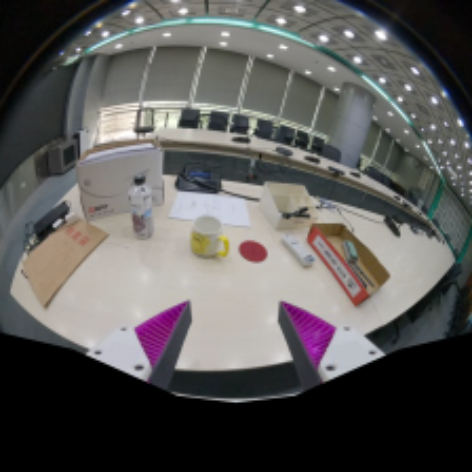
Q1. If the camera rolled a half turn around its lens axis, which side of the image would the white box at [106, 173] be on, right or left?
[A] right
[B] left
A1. A

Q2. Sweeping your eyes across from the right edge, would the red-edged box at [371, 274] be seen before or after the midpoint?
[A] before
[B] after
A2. A

